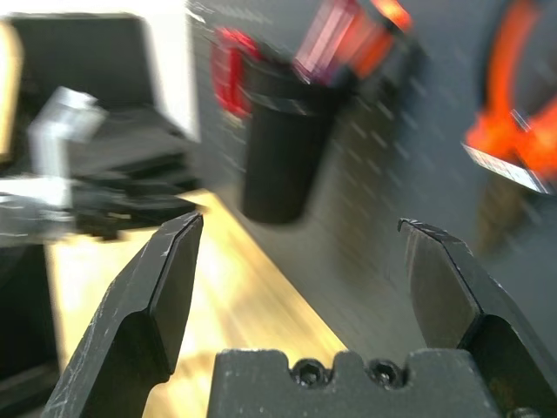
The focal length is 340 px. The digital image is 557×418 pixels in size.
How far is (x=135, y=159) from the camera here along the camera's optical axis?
0.91 meters

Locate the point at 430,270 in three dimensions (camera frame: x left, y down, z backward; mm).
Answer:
(-46, 19, -102)

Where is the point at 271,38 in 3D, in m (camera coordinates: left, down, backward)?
(0.003, -0.184, -0.377)

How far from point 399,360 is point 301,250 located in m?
0.17

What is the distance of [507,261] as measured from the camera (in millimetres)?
219

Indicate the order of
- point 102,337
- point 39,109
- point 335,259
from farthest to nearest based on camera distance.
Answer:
point 39,109 → point 335,259 → point 102,337

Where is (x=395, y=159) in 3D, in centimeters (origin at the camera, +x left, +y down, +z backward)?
(-9.7, -3.8, -27.7)

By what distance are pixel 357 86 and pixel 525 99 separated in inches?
3.92

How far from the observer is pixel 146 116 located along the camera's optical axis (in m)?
1.26

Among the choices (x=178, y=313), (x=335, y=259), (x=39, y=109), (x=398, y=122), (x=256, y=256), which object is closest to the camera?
(x=178, y=313)

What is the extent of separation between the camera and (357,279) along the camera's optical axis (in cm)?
36.0

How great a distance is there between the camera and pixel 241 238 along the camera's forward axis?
0.58 m

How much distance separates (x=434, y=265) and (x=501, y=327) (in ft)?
0.09

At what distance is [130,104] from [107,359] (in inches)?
57.09

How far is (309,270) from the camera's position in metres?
0.44

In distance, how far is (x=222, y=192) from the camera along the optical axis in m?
0.64

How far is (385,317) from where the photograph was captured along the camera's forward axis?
1.103 ft

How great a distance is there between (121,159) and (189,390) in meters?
0.71

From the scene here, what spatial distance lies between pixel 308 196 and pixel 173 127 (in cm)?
105.0

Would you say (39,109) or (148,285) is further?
(39,109)

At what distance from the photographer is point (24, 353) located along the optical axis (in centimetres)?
91.3

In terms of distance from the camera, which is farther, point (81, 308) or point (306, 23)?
point (81, 308)
